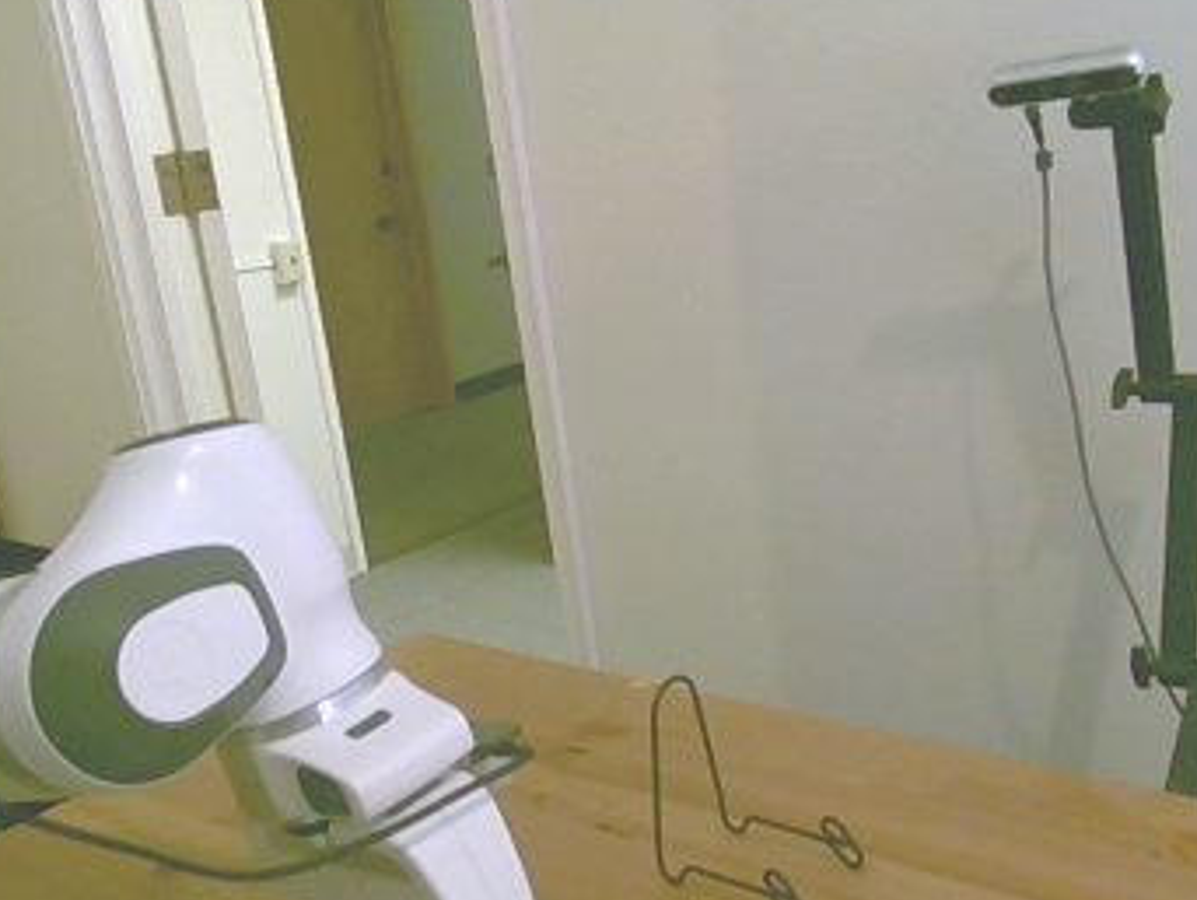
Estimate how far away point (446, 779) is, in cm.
60.3
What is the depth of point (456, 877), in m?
0.581
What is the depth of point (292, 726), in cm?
60.6
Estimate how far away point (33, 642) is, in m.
0.519
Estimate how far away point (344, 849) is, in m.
0.646
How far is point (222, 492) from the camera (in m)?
0.589
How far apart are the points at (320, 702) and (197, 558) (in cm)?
9.2
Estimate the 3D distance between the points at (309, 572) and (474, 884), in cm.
15.2
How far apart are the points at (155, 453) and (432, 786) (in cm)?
18.5
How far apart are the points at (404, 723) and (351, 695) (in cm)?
2.9
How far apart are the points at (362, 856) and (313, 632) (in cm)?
10.9
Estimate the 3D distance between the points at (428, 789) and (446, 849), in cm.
2.8
